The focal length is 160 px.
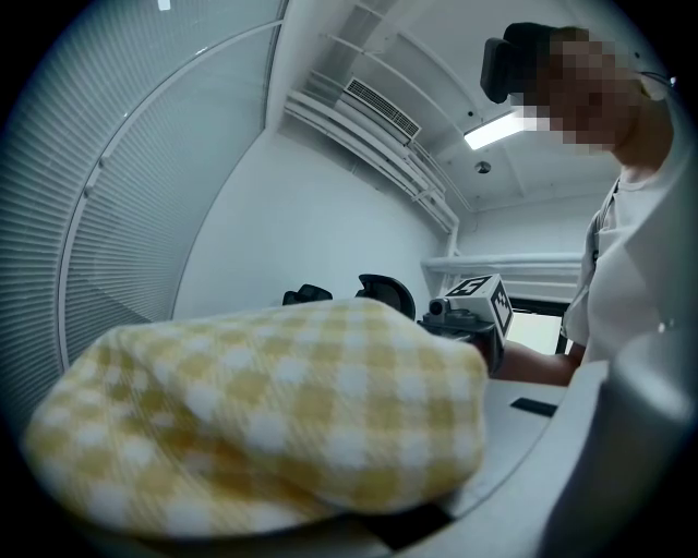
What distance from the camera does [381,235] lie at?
2191 millimetres

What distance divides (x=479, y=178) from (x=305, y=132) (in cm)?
259.2

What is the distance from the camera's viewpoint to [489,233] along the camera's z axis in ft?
6.634

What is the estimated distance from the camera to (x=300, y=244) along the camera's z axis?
167.6 cm

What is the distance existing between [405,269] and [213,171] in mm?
2479

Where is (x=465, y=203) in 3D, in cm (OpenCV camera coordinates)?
(184.3, -120.7, 222.0)

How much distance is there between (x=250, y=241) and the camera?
4.621ft

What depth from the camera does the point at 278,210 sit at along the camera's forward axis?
1.543 m

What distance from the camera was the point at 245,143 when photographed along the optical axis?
3.551ft

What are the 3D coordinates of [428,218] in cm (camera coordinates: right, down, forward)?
(136.4, -105.2, 267.5)

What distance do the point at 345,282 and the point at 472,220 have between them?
2.392 metres

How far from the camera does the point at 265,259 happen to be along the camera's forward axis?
149.6cm

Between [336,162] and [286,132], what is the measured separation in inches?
29.45

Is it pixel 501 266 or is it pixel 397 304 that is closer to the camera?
pixel 397 304

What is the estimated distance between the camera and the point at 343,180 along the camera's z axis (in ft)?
6.313

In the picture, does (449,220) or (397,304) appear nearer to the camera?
(397,304)
